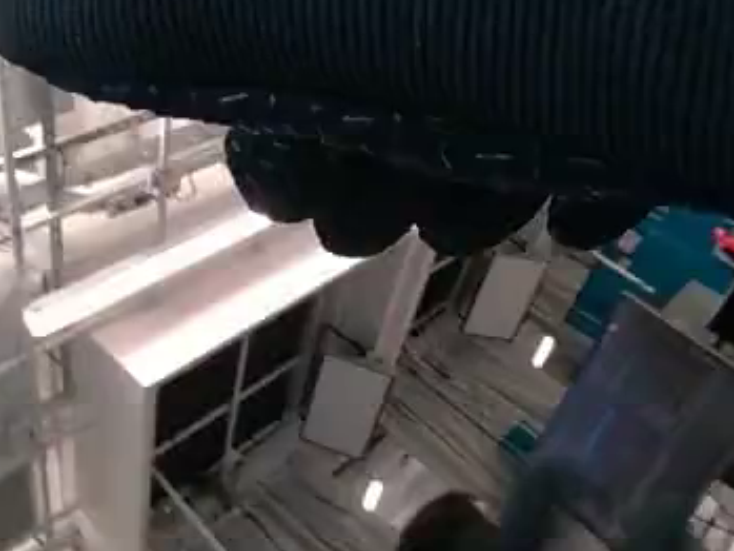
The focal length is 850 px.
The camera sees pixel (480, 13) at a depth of 6 cm.
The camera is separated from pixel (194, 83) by 7 cm.
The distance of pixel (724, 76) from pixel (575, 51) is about 1 cm.
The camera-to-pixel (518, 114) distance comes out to 6 cm.
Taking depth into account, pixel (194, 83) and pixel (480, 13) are 3 cm apart.
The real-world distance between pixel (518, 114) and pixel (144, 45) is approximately 3 cm.
